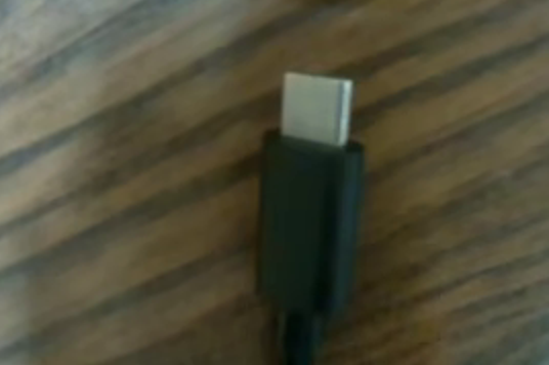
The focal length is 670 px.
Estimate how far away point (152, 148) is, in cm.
8.3
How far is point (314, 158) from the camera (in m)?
0.078
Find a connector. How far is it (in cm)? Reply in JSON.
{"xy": [314, 165], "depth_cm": 7.8}
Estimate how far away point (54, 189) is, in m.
0.085
